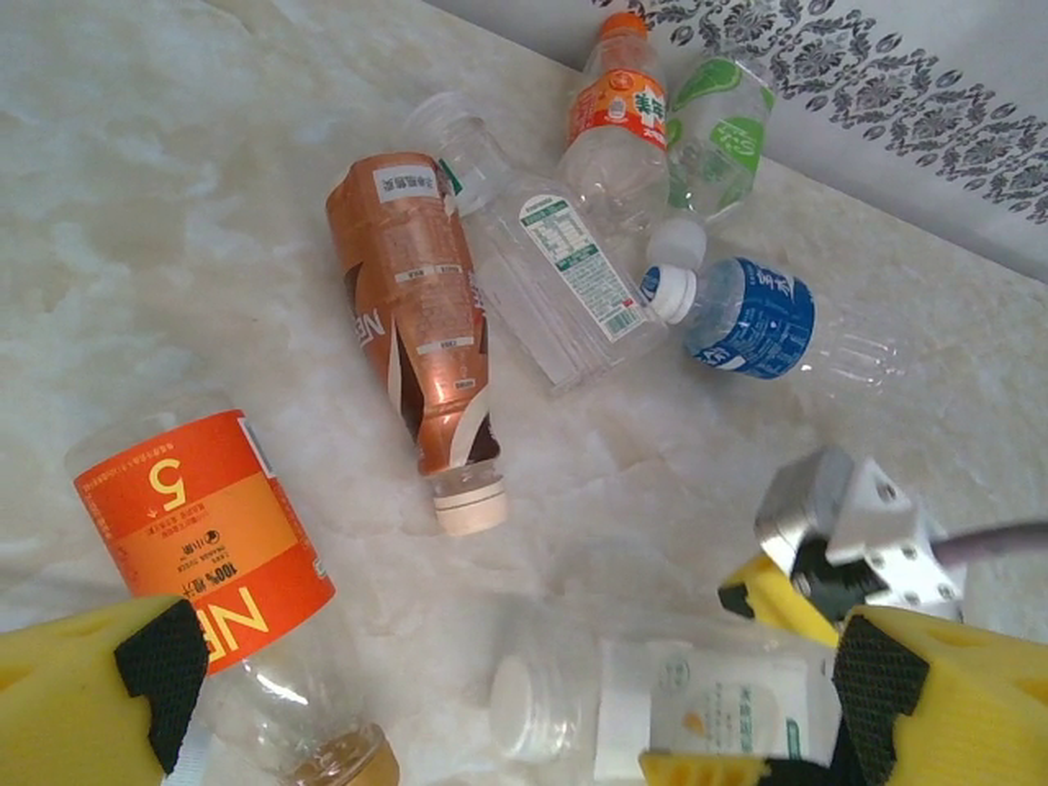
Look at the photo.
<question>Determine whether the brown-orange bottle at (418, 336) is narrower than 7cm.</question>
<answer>yep</answer>
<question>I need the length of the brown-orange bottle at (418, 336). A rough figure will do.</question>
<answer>Estimated 16cm.</answer>
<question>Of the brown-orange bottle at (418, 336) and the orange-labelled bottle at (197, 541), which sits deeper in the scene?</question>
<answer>The brown-orange bottle is the farther one.</answer>
